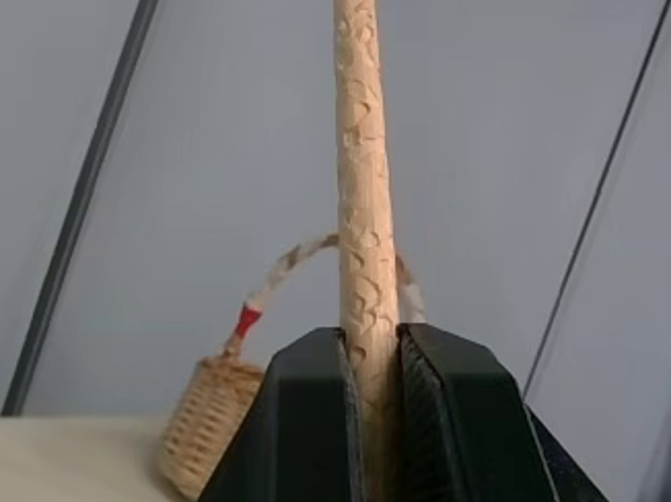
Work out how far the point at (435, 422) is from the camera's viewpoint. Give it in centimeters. I'd say 7.2 centimeters.
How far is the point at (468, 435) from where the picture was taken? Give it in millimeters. Roughly 68 millimeters from the viewpoint.
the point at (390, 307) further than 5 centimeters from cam yes
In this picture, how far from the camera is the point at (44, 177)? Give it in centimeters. It's 91.9 centimeters away.
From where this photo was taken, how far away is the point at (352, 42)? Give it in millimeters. Maybe 109 millimeters.
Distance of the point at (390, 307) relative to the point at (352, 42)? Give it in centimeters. Somewhere around 3.7 centimeters.
